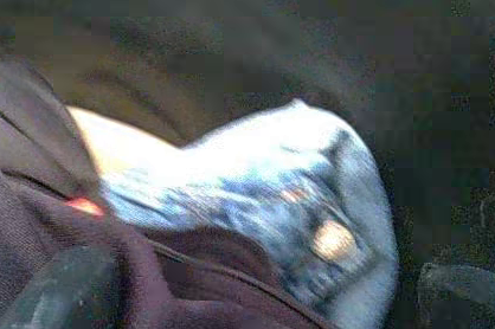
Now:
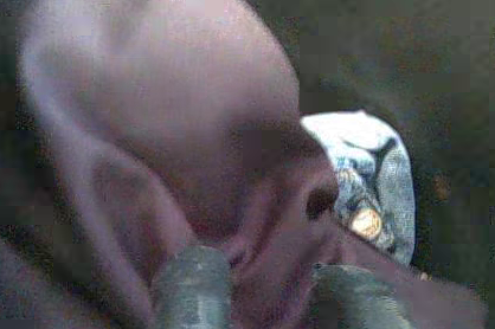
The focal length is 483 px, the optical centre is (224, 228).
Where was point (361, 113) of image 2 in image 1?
[297, 111]
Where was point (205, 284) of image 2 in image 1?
on the gripper
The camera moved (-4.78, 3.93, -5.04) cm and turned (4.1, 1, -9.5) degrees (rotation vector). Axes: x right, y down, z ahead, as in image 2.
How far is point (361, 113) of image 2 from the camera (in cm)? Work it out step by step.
Match in image 1: (297, 111)
Lens distortion: small
With the camera's turn undone = (297, 111) rotated by (-4.1, -1, 9.5) degrees = (303, 160)
Parallax in x = 303 − 361 = -58 px
Pixels from centre = 303 − 224 = 79 px
Depth = (focal length × move right − pixels from centre × move ahead) / parallax = (483 × (-4.78) − 79 × (-5.04)) / (-58) = (-2308.74 − (-398.16)) / (-58) = -1910.58 / (-58) = 32.9 cm
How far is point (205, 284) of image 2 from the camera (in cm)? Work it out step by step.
Match in image 1: it moves with the camera, so can't triangulate
Depth ≈ 7.9 cm
